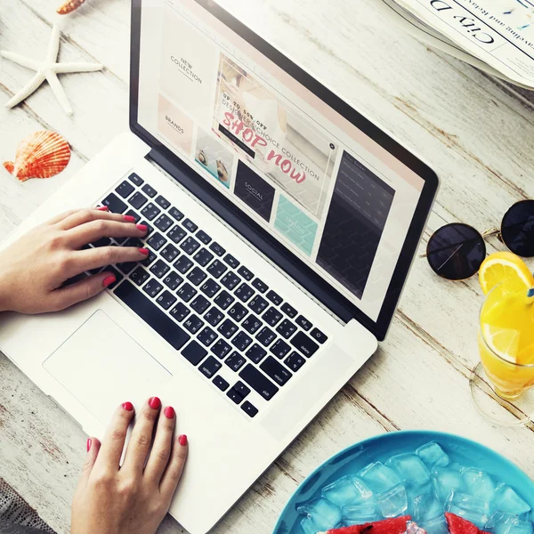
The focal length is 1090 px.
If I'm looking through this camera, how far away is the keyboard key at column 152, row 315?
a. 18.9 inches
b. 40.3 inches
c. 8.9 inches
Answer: b
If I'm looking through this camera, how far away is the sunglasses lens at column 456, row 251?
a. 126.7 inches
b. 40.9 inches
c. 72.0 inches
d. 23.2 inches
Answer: b
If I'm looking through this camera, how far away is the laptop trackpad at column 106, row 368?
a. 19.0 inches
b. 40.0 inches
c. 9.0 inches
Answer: b
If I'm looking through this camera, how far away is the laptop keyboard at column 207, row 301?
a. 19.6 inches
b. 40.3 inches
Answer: b
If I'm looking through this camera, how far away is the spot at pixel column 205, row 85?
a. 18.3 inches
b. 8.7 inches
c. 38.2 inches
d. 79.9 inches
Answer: c
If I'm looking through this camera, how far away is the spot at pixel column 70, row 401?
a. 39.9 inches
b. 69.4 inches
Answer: a
